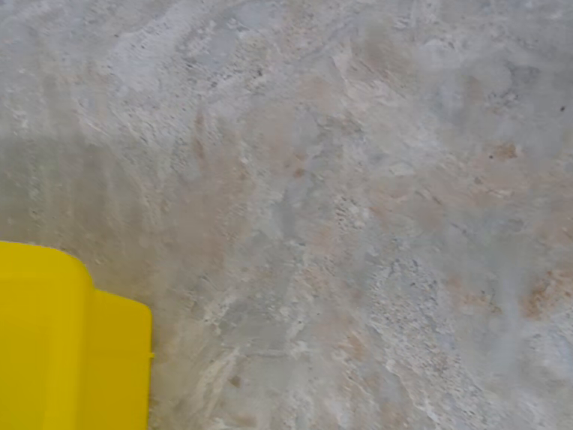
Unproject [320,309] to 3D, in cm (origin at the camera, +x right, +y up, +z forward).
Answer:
(1.5, -4.1, 22.3)

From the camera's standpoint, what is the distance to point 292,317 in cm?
22.4

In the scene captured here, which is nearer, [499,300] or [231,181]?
[499,300]

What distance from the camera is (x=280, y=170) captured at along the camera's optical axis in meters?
0.243

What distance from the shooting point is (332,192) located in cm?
23.6

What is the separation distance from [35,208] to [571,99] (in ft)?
0.840

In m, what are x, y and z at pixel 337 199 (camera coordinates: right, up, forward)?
(0.023, 0.005, 0.235)

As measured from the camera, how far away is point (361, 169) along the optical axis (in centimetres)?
23.7

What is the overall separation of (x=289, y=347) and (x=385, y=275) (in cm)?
5.2

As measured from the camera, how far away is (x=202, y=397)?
22.1cm

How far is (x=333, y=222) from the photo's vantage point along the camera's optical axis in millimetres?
232

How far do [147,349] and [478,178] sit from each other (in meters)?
0.164

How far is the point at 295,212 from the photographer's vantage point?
0.237 meters

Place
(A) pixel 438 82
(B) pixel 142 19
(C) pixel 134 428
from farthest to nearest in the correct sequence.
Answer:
(B) pixel 142 19 → (A) pixel 438 82 → (C) pixel 134 428

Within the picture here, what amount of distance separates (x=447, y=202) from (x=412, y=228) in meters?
0.019

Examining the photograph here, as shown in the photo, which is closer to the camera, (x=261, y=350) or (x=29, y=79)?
(x=261, y=350)

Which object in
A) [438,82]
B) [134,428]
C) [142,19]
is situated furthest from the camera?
[142,19]

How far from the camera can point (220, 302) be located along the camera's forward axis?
0.760ft

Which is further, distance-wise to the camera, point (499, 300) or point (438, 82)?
point (438, 82)

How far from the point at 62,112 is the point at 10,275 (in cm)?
12.1

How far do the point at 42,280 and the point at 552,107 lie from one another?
217 millimetres

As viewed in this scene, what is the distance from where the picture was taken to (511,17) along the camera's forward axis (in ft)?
0.795

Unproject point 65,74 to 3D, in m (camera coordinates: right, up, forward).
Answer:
(-0.112, 0.064, 0.279)
